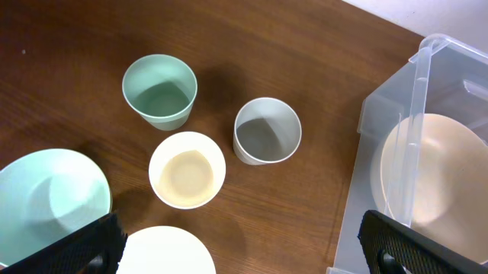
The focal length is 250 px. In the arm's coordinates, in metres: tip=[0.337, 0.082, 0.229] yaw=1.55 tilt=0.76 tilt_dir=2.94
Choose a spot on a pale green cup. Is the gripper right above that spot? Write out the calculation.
Pale green cup: pixel (160, 79)
Going straight down, the gripper lands at: (210, 214)
Offset right in the image ~ -0.073 m
Offset up in the image ~ 0.165 m
Image right, in the arm's axes = (cos(yaw), sin(yaw)) = (cos(1.55), sin(1.55)) = (0.021, 1.000)
Image up, in the arm's axes = (-sin(yaw), cos(yaw)) = (-1.000, 0.021)
Move = offset right * image right + offset up * image up = -0.073 * (0.021, 1.000) + 0.165 * (-1.000, 0.021) = (-0.167, -0.070) m
Target = tip + move = (0.337, 0.082) + (-0.167, -0.070) = (0.170, 0.012) m
Length of the move = sqrt((-0.167)**2 + (-0.070)**2) = 0.181 m
Lined up (within 0.02 m)? 0.181 >= 0.02, so no
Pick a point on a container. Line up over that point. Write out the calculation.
Container: pixel (438, 86)
Going straight down, the gripper lands at: (210, 214)
Offset right in the image ~ 0.308 m
Offset up in the image ~ 0.178 m
Image right, in the arm's axes = (cos(yaw), sin(yaw)) = (cos(1.55), sin(1.55)) = (0.021, 1.000)
Image up, in the arm's axes = (-sin(yaw), cos(yaw)) = (-1.000, 0.021)
Move = offset right * image right + offset up * image up = 0.308 * (0.021, 1.000) + 0.178 * (-1.000, 0.021) = (-0.172, 0.312) m
Target = tip + move = (0.337, 0.082) + (-0.172, 0.312) = (0.165, 0.394) m
Length of the move = sqrt((-0.172)**2 + 0.312**2) = 0.356 m
Lined up to begin with (within 0.02 m)? 0.356 >= 0.02, so no
